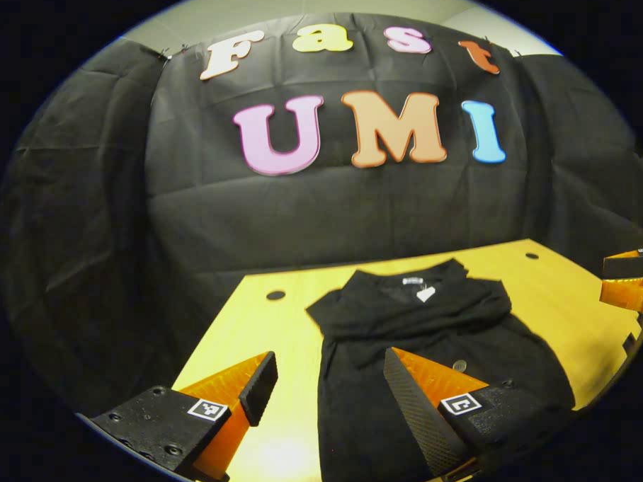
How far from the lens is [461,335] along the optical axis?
280 millimetres

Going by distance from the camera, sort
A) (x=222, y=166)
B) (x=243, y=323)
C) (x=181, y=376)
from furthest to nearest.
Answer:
(x=222, y=166)
(x=243, y=323)
(x=181, y=376)

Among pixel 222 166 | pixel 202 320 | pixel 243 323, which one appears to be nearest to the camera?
pixel 243 323

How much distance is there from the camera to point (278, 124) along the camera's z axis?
2.099 feet

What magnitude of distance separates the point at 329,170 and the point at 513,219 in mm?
758

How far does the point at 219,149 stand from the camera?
66.2 centimetres

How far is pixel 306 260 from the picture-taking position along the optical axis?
0.754m

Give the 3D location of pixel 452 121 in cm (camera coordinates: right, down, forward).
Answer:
(46.3, -49.0, 59.0)

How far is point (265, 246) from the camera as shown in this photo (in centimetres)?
74.0

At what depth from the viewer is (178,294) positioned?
77.4 cm

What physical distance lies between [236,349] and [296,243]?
45.4cm

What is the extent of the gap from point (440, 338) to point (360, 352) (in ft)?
0.424

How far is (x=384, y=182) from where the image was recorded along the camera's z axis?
2.219 ft

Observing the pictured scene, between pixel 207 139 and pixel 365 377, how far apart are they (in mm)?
881

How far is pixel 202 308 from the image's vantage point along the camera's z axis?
81.6 cm

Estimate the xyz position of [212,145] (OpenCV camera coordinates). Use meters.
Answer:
(-0.385, -0.384, 0.658)

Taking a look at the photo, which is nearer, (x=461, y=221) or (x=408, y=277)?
(x=408, y=277)

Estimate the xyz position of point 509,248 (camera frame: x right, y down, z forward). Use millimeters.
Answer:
(691, 26, 612)

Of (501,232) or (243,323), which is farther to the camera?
(501,232)

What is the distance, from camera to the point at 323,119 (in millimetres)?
626

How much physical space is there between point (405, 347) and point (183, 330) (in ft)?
2.905

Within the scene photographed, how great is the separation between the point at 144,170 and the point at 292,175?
0.622 metres

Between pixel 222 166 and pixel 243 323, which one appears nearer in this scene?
pixel 243 323
